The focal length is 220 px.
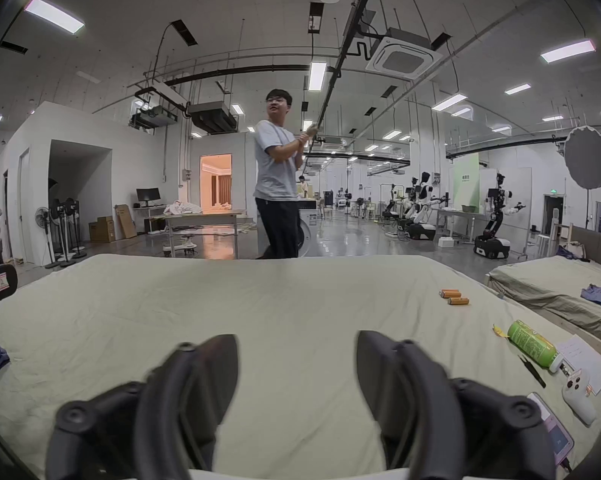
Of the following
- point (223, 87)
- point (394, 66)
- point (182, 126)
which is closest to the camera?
point (394, 66)

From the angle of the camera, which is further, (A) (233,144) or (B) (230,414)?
(A) (233,144)

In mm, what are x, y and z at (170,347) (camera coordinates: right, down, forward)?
(-275, 226, 362)

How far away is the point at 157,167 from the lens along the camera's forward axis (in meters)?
5.599

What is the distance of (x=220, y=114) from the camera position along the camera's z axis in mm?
4966

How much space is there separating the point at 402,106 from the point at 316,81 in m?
4.600

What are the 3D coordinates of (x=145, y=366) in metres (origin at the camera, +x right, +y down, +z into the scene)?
(-0.296, 0.241, 0.292)

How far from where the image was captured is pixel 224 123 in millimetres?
5504

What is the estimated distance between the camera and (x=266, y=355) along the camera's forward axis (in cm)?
37.3

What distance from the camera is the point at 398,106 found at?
6566 mm

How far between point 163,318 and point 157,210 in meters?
6.417

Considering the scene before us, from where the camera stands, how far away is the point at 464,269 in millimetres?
2397

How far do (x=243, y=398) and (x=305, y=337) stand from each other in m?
0.201

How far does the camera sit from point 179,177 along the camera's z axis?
19.024 ft

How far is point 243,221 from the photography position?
6.724 metres

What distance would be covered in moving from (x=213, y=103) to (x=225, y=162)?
7.563 feet

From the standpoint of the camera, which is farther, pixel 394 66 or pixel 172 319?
pixel 394 66

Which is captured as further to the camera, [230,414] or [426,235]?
[426,235]

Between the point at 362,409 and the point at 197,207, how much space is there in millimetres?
2334

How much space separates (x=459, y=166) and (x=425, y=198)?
1.560m

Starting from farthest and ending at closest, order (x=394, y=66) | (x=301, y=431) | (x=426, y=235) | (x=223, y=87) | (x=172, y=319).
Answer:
1. (x=223, y=87)
2. (x=426, y=235)
3. (x=394, y=66)
4. (x=172, y=319)
5. (x=301, y=431)

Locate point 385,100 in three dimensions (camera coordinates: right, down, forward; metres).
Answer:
(3.444, -5.641, 7.067)

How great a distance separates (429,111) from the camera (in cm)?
554.6
